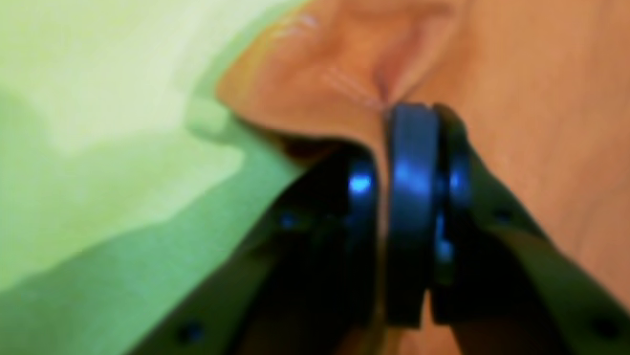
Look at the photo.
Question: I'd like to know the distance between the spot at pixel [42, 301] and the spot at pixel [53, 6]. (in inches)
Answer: approximately 2.1 inches

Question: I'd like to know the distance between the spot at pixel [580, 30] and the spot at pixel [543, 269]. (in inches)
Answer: approximately 5.0 inches

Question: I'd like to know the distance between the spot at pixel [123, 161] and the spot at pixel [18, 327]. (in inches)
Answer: approximately 1.3 inches

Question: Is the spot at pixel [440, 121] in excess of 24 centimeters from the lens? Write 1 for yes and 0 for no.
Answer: 0

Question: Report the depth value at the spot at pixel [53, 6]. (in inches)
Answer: approximately 3.8 inches

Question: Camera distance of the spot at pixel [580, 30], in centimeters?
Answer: approximately 16.5 centimeters

